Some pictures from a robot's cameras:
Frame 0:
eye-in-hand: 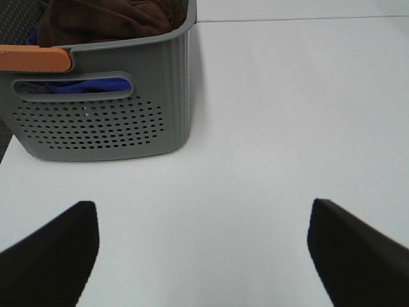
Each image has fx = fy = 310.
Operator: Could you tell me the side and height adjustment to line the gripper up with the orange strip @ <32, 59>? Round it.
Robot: 16 cm left, 4 cm up
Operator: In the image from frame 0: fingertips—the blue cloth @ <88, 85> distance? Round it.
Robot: 28 cm
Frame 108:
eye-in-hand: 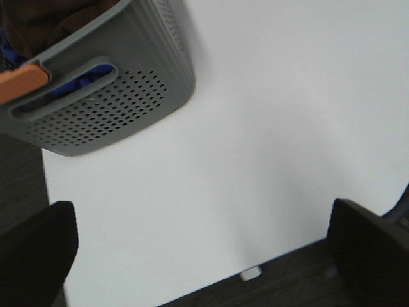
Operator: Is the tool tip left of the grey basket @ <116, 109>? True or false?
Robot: False
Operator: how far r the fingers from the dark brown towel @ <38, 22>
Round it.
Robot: 41 cm
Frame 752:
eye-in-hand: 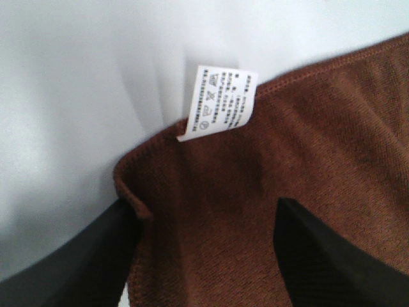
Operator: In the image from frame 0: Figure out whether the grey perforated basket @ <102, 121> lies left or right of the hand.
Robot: Left
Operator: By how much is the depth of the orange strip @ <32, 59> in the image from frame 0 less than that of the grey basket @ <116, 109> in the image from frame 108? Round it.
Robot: 8 cm
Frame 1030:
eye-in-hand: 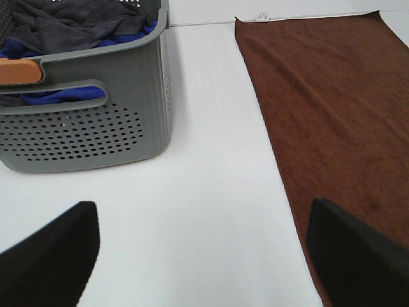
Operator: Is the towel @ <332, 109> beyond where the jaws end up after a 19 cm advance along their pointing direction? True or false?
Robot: True
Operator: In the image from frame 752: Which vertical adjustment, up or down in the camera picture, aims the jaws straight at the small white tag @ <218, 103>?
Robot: Up
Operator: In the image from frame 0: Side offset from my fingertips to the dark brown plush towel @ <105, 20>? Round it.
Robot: 13 cm left
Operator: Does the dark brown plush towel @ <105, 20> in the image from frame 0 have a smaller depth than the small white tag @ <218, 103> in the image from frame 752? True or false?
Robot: False
